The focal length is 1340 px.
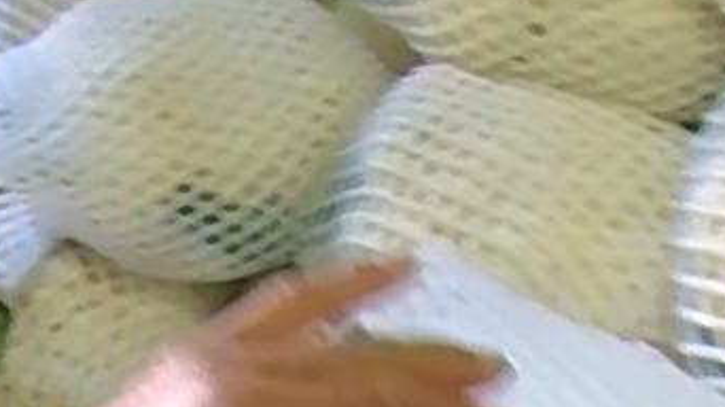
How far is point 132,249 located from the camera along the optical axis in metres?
0.671

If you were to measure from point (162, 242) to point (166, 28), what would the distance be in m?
0.119

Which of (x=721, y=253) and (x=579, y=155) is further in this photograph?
(x=579, y=155)

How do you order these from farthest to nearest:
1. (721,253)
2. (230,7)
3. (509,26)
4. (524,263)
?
(230,7) → (509,26) → (524,263) → (721,253)

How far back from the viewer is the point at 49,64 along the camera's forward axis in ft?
2.297

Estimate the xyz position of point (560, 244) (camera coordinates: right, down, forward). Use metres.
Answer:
(0.086, 0.018, 0.585)

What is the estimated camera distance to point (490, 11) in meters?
0.661

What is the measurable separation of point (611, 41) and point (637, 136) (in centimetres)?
4.7

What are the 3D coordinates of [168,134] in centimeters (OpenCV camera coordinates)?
(-9.7, -3.4, 66.1)

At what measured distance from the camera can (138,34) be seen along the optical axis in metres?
0.701

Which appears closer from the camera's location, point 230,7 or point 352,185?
point 352,185

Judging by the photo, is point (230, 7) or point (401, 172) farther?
point (230, 7)

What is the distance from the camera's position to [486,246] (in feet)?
1.945

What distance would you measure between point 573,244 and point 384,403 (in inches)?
10.20

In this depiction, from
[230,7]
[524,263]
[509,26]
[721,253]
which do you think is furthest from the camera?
[230,7]

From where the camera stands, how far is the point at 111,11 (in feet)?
2.367

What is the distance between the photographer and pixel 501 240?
591 mm

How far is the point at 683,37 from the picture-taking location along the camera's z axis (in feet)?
2.071

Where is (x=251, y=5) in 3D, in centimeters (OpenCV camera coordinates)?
(-6.0, -10.8, 72.0)

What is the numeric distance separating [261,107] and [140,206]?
80 millimetres

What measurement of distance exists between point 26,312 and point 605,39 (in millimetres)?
318

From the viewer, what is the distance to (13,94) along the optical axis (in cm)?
68.9

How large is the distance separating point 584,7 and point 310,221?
6.90 inches
